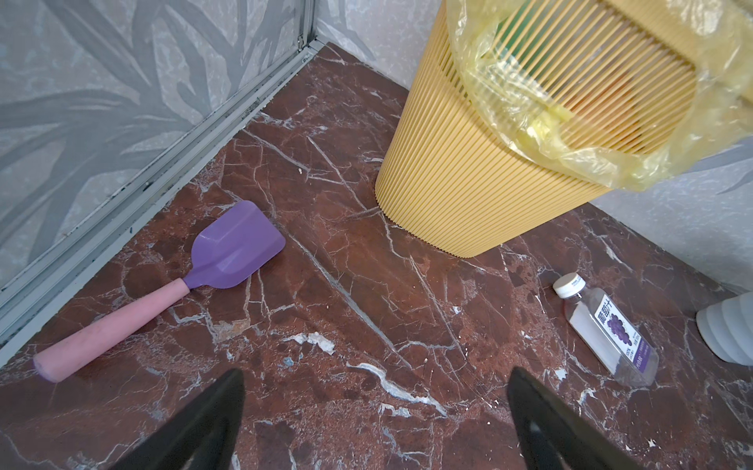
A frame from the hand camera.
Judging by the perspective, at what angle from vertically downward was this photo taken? 32 deg
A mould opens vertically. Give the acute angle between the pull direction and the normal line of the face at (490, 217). 83 deg
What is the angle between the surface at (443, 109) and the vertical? 12 deg
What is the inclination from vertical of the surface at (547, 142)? 18 deg
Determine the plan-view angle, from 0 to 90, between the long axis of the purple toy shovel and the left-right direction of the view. 50 deg
